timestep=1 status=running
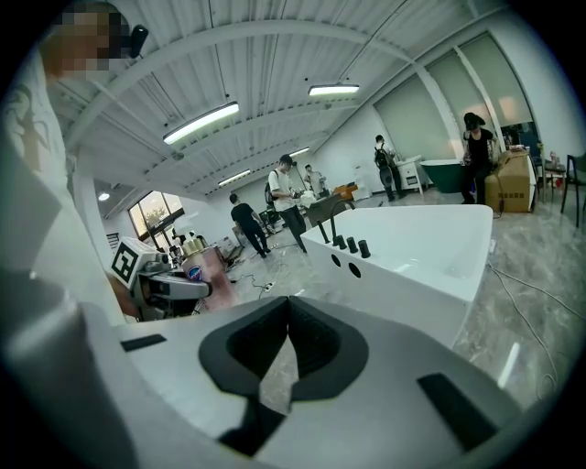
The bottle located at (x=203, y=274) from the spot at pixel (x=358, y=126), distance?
approx 516 cm
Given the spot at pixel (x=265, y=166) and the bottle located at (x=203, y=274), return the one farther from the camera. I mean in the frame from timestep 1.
That would be the spot at pixel (x=265, y=166).
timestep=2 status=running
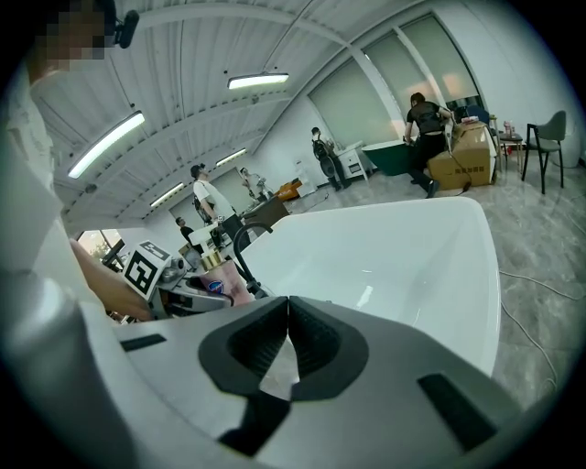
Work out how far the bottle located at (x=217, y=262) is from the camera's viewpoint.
I'd say 22 cm.
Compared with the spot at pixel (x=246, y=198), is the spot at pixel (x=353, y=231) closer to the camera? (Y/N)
Y
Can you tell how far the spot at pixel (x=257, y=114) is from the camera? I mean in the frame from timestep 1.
Around 233 cm.
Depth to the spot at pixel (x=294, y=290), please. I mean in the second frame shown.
Its depth is about 115 cm.
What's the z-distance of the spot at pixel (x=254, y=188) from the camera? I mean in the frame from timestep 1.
Close to 523 cm.
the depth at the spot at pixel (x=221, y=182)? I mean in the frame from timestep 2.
471 cm, roughly.
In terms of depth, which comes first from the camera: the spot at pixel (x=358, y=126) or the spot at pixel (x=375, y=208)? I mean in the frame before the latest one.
It looks like the spot at pixel (x=375, y=208) is nearer.
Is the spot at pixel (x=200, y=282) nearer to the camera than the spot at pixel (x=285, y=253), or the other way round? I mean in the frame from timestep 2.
The spot at pixel (x=200, y=282).
